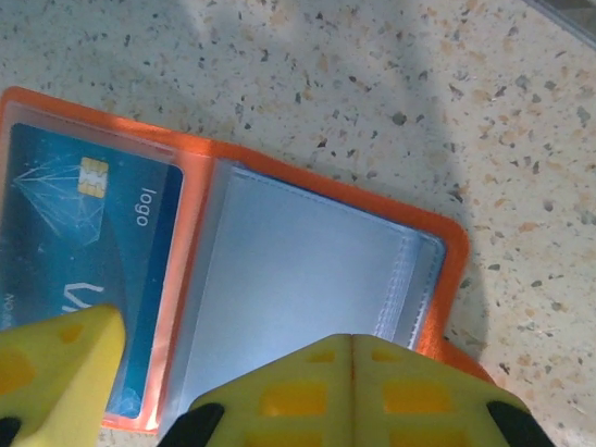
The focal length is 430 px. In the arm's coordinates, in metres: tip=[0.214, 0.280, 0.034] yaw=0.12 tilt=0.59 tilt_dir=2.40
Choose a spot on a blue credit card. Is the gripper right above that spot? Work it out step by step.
Blue credit card: pixel (88, 219)
Spot straight below the gripper: (383, 330)
Gap right in the picture ~ -0.085 m
Gap up in the picture ~ 0.028 m
Picture right, in the arm's axes = (cos(yaw), sin(yaw)) = (cos(0.12), sin(0.12)) = (0.993, 0.120)
Picture up, in the arm's axes = (-sin(yaw), cos(yaw)) = (-0.120, 0.993)
Move = gap right * picture right + gap up * picture up = -0.085 * (0.993, 0.120) + 0.028 * (-0.120, 0.993) = (-0.088, 0.018) m
Target = tip + move = (0.214, 0.280) + (-0.088, 0.018) = (0.126, 0.298) m
Distance to move = sqrt((-0.088)**2 + 0.018**2) = 0.090 m
Lined up (within 0.02 m)? 0.090 >= 0.02, so no
